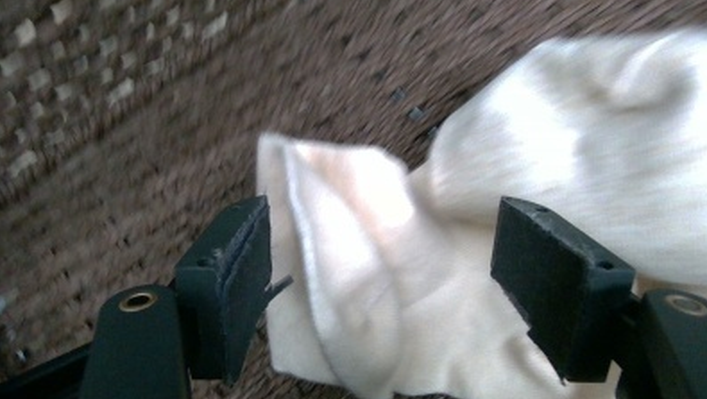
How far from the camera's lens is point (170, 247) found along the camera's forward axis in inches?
6.14

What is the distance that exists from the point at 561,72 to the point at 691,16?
0.06 metres

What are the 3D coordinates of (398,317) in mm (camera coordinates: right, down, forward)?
(16, 41, 135)

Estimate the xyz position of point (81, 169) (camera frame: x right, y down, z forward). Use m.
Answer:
(-0.118, -0.013, 0.166)

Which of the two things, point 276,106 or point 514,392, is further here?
point 276,106

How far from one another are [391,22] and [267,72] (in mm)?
57

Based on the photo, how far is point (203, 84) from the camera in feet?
0.55

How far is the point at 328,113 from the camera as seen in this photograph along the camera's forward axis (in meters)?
0.16

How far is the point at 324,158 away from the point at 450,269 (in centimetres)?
6.2

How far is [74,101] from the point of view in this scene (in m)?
0.15

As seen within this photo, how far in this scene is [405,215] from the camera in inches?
5.73

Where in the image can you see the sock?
(355, 253)

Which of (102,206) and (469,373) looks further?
(102,206)

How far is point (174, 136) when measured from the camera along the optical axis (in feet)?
0.54

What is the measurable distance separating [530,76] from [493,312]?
0.298ft

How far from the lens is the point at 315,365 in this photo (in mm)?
137

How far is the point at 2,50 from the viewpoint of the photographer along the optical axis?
119mm
